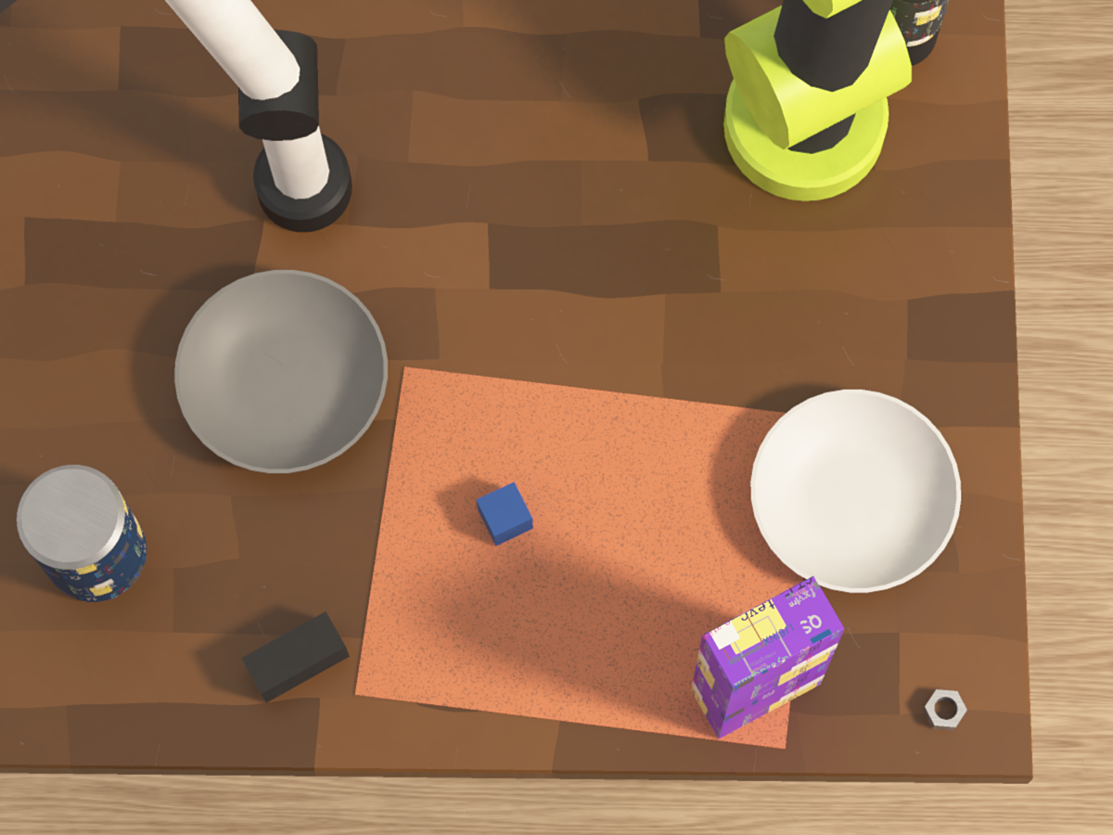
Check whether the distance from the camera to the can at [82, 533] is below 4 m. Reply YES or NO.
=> YES.
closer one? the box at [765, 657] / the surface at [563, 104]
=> box at [765, 657]
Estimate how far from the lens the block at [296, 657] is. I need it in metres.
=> 1.95
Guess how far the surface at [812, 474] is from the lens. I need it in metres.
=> 2.02
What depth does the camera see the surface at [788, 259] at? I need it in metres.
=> 2.07
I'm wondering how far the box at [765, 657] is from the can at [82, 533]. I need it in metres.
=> 0.48
